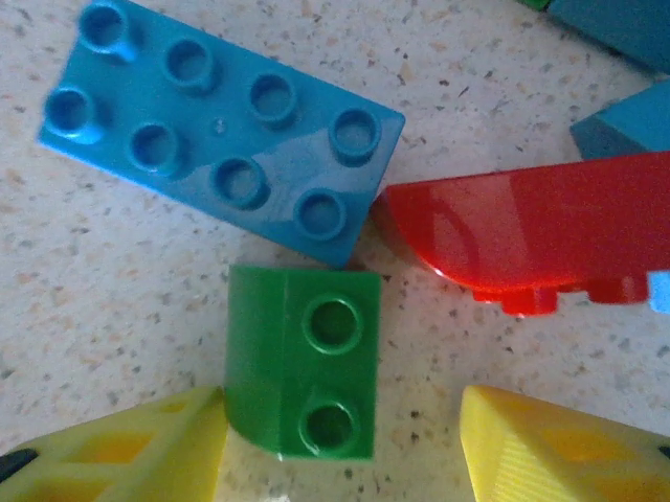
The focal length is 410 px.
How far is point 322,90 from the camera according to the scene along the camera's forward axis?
0.246ft

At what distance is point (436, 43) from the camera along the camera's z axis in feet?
0.311

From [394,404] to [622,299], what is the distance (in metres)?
0.052

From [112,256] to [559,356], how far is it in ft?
0.354

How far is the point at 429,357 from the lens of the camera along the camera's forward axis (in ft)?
0.315

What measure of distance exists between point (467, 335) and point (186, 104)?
7.7cm

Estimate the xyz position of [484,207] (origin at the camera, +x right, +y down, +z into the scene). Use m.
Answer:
(0.023, -0.008, 0.065)

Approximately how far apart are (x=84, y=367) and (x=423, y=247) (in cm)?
8.5

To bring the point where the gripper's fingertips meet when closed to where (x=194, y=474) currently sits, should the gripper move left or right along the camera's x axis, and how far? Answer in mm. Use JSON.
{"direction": "left", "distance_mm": 28}

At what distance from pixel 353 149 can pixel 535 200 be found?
0.032 m

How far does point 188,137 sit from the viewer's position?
2.94 inches

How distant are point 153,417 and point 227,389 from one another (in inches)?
0.56

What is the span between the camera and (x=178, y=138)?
72 mm

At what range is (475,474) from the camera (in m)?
0.085

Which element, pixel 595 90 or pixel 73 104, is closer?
pixel 73 104

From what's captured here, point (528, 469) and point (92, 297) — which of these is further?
point (92, 297)

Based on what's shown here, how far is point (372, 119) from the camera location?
2.86 inches

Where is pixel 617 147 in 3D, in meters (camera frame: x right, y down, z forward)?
(0.058, -0.022, 0.084)

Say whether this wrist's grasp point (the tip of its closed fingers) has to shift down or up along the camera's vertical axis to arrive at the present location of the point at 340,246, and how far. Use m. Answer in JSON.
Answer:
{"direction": "up", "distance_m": 0.036}

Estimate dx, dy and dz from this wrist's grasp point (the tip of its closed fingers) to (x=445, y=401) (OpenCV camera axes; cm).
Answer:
(2.4, 0.0, 0.3)

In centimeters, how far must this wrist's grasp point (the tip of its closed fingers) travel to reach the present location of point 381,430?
1.2

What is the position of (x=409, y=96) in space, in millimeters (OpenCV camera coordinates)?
(17, -37, 95)

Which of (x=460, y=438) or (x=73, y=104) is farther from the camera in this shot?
(x=460, y=438)

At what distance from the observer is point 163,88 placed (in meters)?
0.075

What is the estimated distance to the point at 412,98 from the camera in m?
0.095
